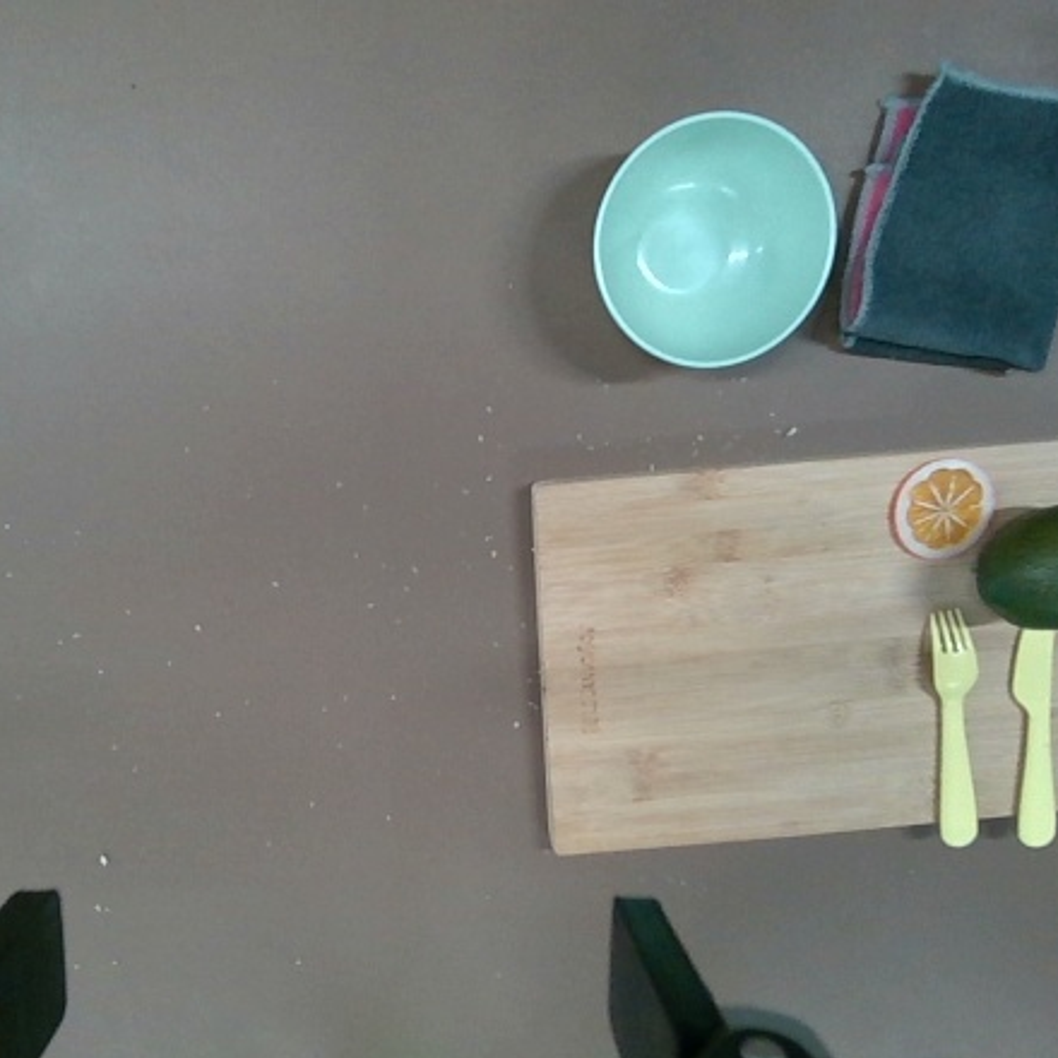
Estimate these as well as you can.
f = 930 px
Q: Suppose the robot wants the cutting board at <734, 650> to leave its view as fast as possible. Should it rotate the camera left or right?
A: Left
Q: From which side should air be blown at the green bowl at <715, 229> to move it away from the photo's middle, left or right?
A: Left
